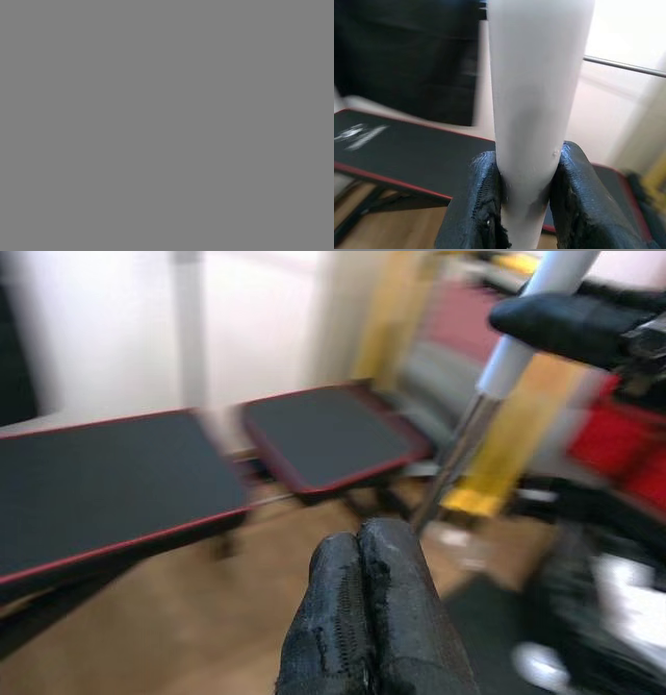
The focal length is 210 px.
Question: Estimate how far from the lens the spot at (x=589, y=192) is. (in inches)
Answer: approximately 2.4 inches

Question: Is the handle near (x=534, y=93) more remote from the camera than the spot at (x=354, y=67)?
Answer: no

Question: How far off is the spot at (x=382, y=213) from whoever took this picture (inches)?
Answer: approximately 33.1 inches

Question: What's the camera depth reading for the spot at (x=541, y=224) (inches)?
Answer: approximately 3.7 inches

Question: 5 inches: is the spot at (x=500, y=104) farther than that from the camera?
Answer: no

Question: How far is the spot at (x=619, y=154) from where the picture was taken (inches)?
Answer: approximately 35.5 inches

